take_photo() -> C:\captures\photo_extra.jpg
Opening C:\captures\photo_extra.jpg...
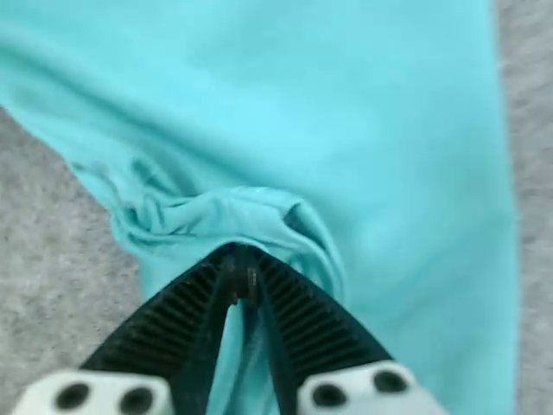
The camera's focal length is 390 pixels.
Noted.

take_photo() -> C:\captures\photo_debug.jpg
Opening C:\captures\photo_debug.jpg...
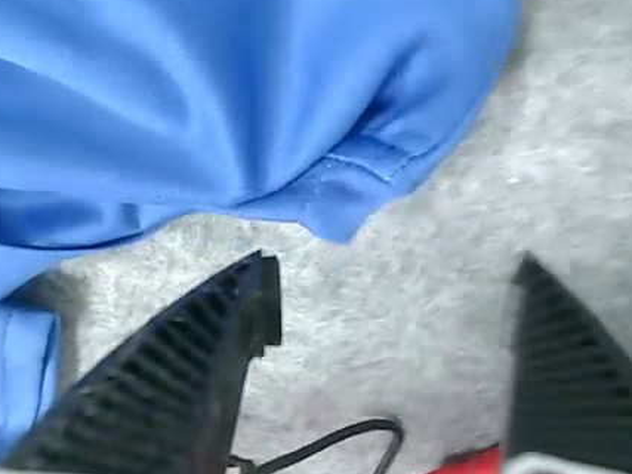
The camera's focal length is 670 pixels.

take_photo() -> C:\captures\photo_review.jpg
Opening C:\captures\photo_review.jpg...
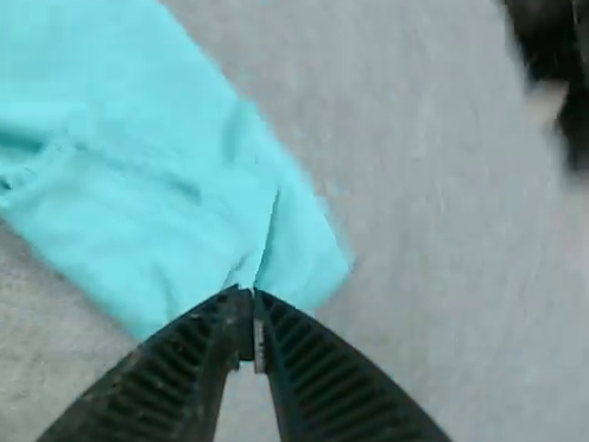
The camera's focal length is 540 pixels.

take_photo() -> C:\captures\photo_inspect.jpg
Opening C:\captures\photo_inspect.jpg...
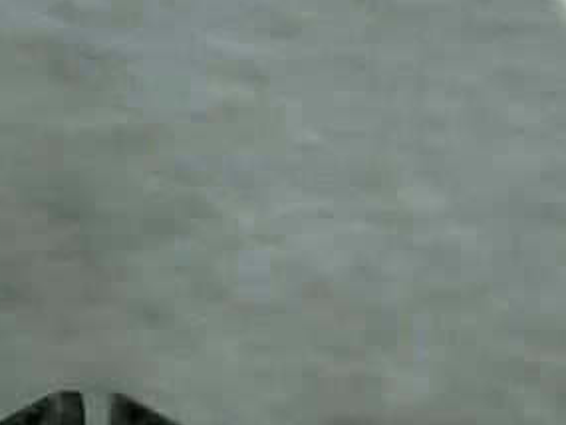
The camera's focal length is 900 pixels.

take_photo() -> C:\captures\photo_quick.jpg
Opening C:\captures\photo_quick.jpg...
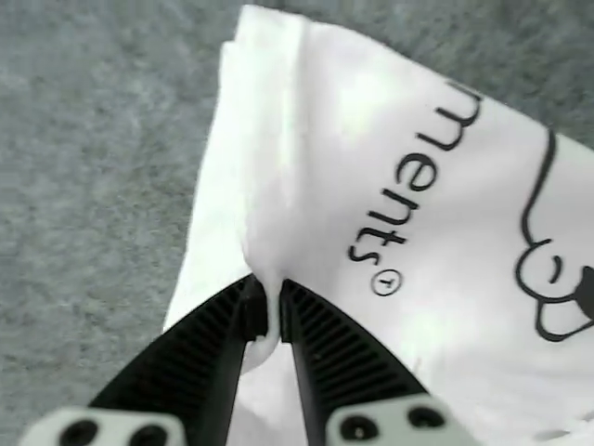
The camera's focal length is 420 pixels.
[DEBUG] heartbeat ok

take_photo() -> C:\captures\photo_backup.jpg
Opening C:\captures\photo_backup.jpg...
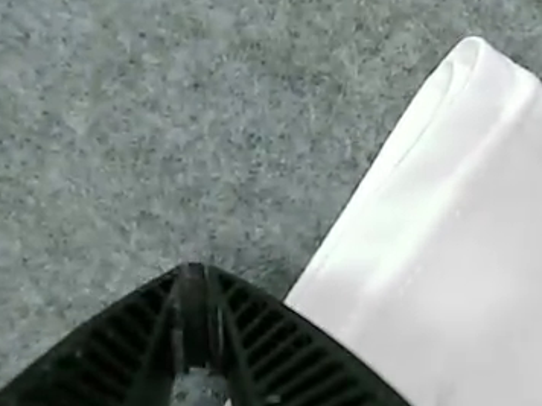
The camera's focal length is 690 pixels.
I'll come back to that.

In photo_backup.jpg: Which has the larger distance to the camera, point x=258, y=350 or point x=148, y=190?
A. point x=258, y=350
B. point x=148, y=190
B. point x=148, y=190
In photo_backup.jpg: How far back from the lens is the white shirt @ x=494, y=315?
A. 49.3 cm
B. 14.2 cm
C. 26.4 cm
B. 14.2 cm
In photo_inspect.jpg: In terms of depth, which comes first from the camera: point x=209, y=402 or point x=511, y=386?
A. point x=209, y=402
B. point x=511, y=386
A. point x=209, y=402
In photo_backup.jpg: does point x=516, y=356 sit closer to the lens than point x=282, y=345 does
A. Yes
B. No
B. No
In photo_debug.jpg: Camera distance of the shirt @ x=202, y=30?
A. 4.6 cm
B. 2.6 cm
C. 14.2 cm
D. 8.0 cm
C. 14.2 cm
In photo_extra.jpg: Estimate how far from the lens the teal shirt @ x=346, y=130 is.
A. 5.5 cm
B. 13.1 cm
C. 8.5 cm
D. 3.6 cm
B. 13.1 cm
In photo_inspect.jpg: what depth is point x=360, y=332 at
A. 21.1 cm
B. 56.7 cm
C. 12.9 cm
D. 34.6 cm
D. 34.6 cm
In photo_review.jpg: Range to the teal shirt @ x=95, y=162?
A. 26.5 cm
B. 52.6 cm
A. 26.5 cm
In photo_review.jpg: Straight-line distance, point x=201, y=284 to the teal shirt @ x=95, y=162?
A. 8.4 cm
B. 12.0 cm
A. 8.4 cm
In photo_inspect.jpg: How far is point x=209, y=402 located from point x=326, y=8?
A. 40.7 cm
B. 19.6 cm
B. 19.6 cm
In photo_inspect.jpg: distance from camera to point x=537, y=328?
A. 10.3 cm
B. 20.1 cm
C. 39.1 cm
C. 39.1 cm
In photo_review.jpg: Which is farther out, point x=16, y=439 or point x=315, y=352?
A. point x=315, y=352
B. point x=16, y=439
B. point x=16, y=439
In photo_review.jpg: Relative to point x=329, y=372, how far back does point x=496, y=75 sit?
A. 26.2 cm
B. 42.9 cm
A. 26.2 cm
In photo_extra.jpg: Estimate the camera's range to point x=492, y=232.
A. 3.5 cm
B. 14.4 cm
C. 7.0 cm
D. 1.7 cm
B. 14.4 cm
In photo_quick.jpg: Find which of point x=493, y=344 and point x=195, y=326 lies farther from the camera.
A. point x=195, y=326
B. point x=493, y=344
B. point x=493, y=344
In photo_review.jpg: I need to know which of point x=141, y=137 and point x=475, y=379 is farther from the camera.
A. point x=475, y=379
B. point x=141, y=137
A. point x=475, y=379
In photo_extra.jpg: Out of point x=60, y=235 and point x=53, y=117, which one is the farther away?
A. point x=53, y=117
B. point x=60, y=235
B. point x=60, y=235
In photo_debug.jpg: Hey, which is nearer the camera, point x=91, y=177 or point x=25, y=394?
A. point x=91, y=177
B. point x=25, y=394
A. point x=91, y=177
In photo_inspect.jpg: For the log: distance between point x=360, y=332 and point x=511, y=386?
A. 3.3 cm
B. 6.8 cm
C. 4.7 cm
B. 6.8 cm
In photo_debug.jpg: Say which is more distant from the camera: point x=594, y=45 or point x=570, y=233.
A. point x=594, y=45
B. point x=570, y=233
B. point x=570, y=233
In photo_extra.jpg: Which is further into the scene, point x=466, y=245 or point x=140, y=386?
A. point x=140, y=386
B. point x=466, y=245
B. point x=466, y=245
